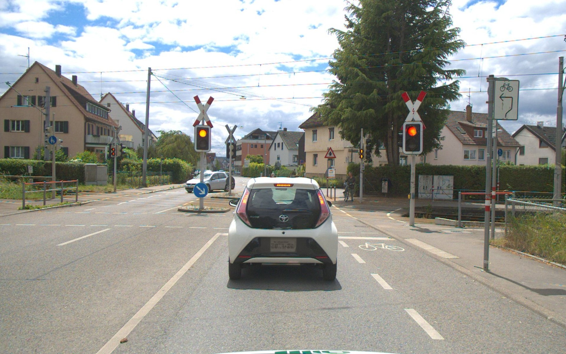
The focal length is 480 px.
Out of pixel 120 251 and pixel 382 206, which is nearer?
pixel 120 251

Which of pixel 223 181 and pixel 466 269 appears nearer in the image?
pixel 466 269

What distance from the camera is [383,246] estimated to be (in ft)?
34.7

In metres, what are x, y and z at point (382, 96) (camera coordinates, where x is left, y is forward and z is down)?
(-6.20, 31.04, -4.84)

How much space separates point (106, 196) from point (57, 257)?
2120cm

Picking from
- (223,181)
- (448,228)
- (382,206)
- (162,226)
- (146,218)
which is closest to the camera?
(162,226)

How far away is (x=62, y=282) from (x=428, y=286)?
511 centimetres

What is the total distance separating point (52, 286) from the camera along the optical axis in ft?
20.9

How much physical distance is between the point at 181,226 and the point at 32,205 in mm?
9866

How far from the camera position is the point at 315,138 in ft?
191

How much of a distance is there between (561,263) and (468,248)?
218 centimetres

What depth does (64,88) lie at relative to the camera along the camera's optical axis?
57.1 meters

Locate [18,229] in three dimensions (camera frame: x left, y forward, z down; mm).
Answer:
(7140, 12629, 1400)

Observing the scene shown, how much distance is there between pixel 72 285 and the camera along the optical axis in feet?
21.0

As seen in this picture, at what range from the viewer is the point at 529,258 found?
8875 mm

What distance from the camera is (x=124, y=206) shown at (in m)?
21.4

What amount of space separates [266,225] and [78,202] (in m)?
18.2

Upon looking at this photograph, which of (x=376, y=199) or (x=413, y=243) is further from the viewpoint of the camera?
(x=376, y=199)

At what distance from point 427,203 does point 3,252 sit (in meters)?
21.4

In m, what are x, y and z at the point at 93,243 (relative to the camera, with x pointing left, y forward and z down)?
(4.11, 10.08, 1.41)

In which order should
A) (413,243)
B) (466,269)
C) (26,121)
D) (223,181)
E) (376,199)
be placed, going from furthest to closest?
(26,121) > (223,181) > (376,199) > (413,243) > (466,269)

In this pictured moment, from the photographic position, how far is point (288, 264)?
6995 mm

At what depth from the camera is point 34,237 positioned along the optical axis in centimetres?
1105
